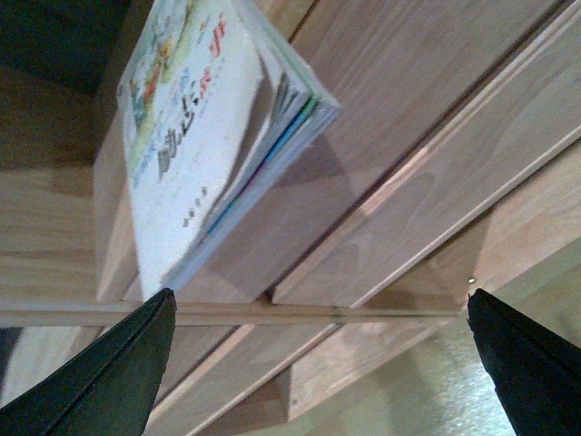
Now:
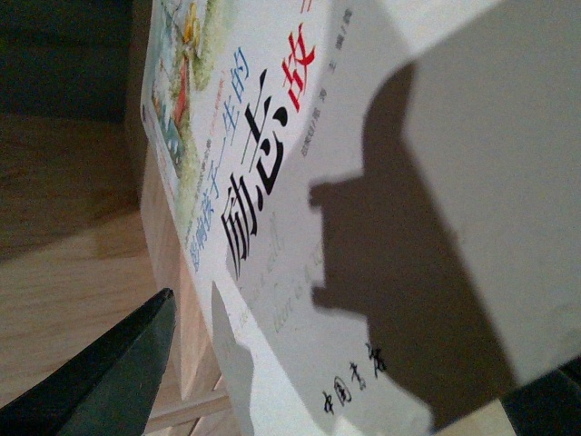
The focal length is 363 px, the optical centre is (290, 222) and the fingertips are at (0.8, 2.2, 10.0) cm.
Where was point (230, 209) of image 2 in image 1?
[163, 147]
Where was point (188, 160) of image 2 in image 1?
[146, 122]
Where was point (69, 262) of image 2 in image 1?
[27, 187]
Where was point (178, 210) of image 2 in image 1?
[131, 153]
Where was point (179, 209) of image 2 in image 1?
[132, 152]
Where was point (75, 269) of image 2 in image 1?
[32, 193]
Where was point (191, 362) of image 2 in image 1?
[112, 267]
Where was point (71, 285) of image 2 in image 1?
[26, 203]
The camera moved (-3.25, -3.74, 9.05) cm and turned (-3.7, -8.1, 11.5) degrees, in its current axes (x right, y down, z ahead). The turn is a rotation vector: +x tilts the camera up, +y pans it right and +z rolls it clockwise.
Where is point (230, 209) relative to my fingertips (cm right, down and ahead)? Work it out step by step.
In image 1: (163, 147)
Lens distortion: small
Without the rotation = (163, 147) rotated by (3.7, 8.1, -11.5) degrees = (203, 147)
Disparity in y = 147 - 209 = -62 px
Pixels from centre = 147 - 222 = -75 px
Depth = (focal length * move down - pixels from centre * move ahead) / disparity = (363 * (-3.74) - (-75) * 9.05) / (-62) = (-1357.62 - (-678.75)) / (-62) = -678.87 / (-62) = 10.9 cm
Right of the camera = (x - centre x) * depth / focal length = (230 - 290) * 10.9 / 363 = -1.8 cm
Down from the camera = (y - centre y) * depth / focal length = (209 - 222) * 10.9 / 363 = -0.4 cm
Offset = (right, down, depth) - fingertips = (-1.8, -0.4, 10.9) - (0.8, 2.2, 10.0) = (-2.6, -2.6, 0.9) cm
Between the fingers? no
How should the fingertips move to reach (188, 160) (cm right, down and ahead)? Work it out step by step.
In image 1: (146, 122)
Lens distortion: small
Without the rotation = (146, 122) rotated by (3.7, 8.1, -11.5) degrees = (182, 127)
Disparity in y = 127 - 160 = -33 px
Pixels from centre = 127 - 222 = -95 px
Depth = (focal length * move down - pixels from centre * move ahead) / disparity = (363 * (-3.74) - (-95) * 9.05) / (-33) = (-1357.62 - (-859.75)) / (-33) = -497.87 / (-33) = 15.1 cm
Right of the camera = (x - centre x) * depth / focal length = (188 - 290) * 15.1 / 363 = -4.2 cm
Down from the camera = (y - centre y) * depth / focal length = (160 - 222) * 15.1 / 363 = -2.6 cm
Offset = (right, down, depth) - fingertips = (-4.2, -2.6, 15.1) - (0.8, 2.2, 10.0) = (-5.0, -4.8, 5.1) cm
Between the fingers? no
